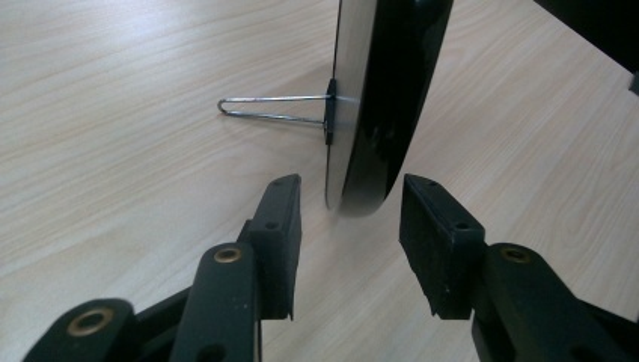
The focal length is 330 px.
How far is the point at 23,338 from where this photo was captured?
0.137 m

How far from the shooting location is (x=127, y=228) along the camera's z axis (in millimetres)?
168

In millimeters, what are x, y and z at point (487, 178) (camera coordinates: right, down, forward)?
(127, -2, 247)

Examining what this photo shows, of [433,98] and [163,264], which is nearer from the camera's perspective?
[163,264]

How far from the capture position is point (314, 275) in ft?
0.590

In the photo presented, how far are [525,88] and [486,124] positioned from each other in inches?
3.33

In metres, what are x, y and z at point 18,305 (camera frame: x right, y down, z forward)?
(-0.131, 0.054, 0.142)

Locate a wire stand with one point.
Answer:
(275, 109)

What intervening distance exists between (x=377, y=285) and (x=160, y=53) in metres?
0.211

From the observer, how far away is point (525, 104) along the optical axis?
0.305m

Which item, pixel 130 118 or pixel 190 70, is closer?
pixel 130 118

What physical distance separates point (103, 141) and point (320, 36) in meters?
0.184

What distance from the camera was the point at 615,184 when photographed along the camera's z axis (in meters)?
0.282

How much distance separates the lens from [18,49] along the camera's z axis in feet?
0.659

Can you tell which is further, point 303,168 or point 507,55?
point 507,55

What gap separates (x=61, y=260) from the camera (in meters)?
0.154

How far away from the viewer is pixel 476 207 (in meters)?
0.230

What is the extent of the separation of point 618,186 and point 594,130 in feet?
0.204
